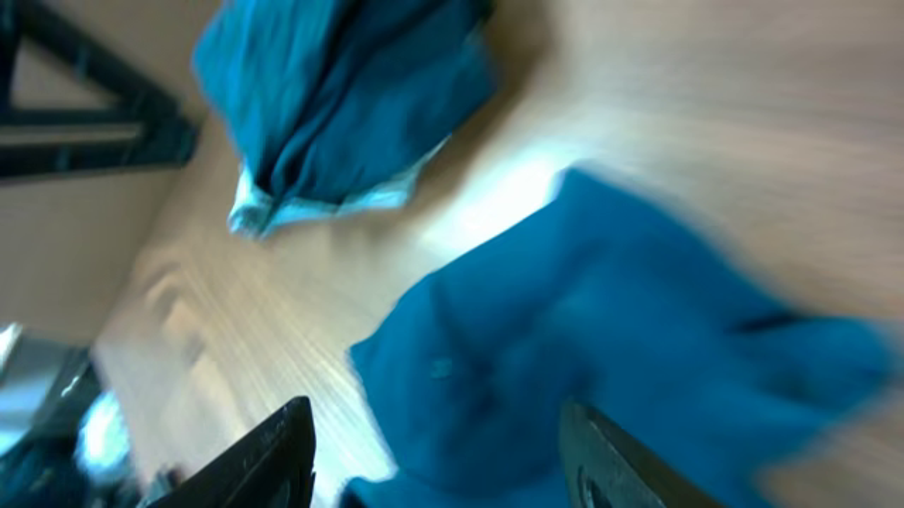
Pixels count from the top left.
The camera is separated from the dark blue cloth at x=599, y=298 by 8.8 inches.
